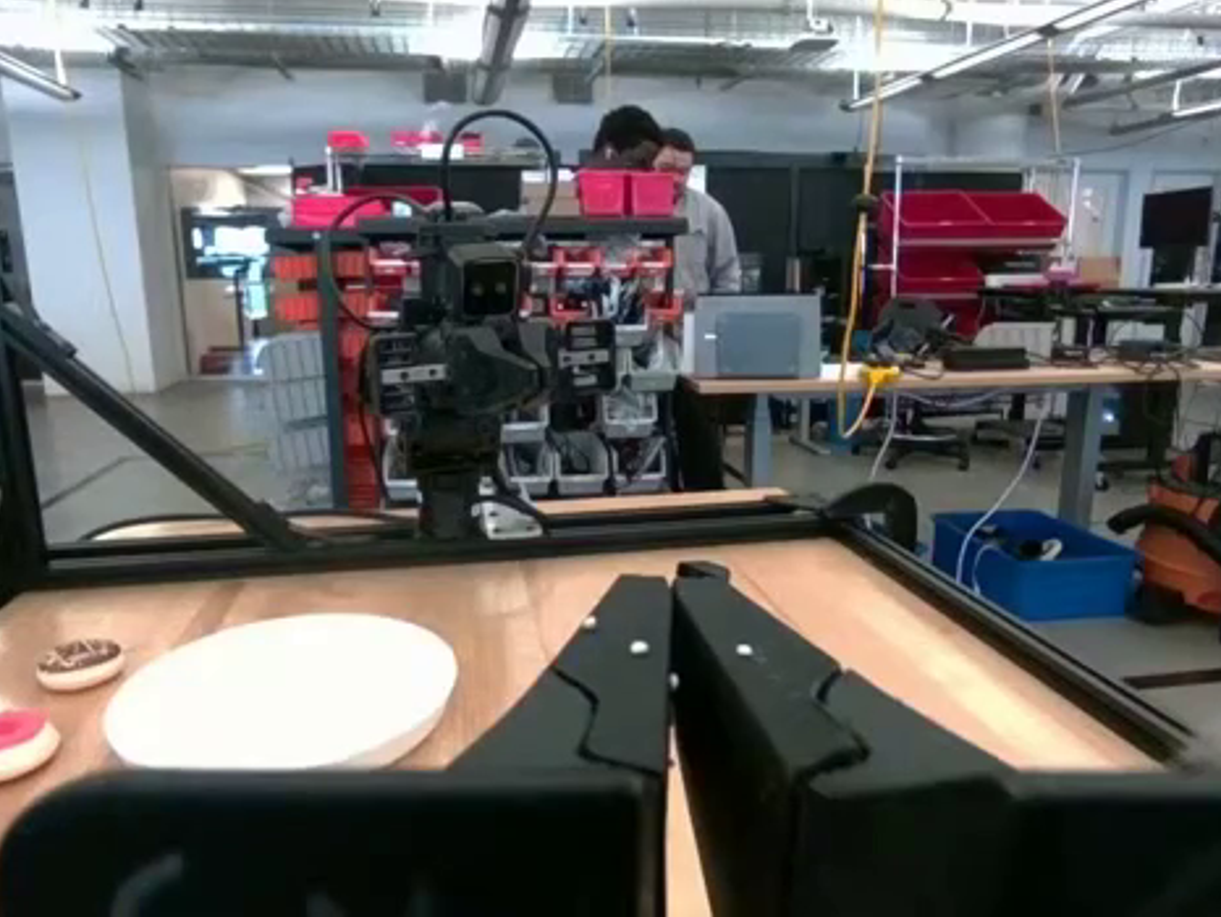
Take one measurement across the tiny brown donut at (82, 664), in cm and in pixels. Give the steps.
Physical size ≈ 5.7 cm
Opposite edges: (37, 665), (121, 665)
Apparent size = 121 − 37 = 84 px
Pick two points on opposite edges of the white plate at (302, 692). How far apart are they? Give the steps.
Physical size ≈ 19.3 cm
Opposite edges: (113, 698), (450, 687)
Apparent size = √((450 − 113)² + (698 − 687)²) = 337 px
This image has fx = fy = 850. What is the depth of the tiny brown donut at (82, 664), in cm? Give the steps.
Distance = focal length × physical size ÷ apparent size = 850 × 5.7 ÷ 84 = 57.7 cm
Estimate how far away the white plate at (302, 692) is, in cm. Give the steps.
Distance = focal length × physical size ÷ apparent size = 850 × 19.3 ÷ 337 = 48.7 cm
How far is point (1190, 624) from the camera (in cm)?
229.1
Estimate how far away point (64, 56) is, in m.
4.846
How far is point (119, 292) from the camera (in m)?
4.881
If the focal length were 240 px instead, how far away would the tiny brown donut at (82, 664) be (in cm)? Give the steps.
Distance = focal length × physical size ÷ apparent size = 240 × 5.7 ÷ 84 = 16.3 cm
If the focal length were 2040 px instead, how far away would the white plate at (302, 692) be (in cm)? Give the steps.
Distance = focal length × physical size ÷ apparent size = 2040 × 19.3 ÷ 337 = 116.8 cm
